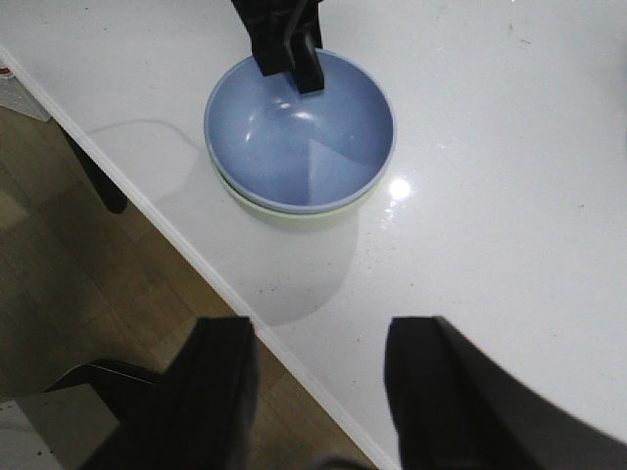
(1) Guess how far point (261, 186) is from the lens. Measure in metres.
Solution: approx. 0.373 meters
(2) As seen in the photo, which lies farther from the camera: point (68, 262) or point (470, 242)?
Solution: point (68, 262)
(3) Give an estimate of the distance between point (261, 186) and point (47, 448). Measure in metres.
Solution: approx. 0.523 meters
(4) please estimate depth for point (102, 246)
Measure in metres.
Solution: approx. 1.203 meters
(5) point (550, 108) further from lens than point (47, 448)
Write 1 for yes and 0 for no.
Solution: 0
(6) Point (390, 281) is how far from the camera, in metres?
Solution: approx. 0.372 meters
(7) Not the pixel distance, the real one: how far is point (68, 262) from point (102, 246), in metres?
Solution: approx. 0.086 meters
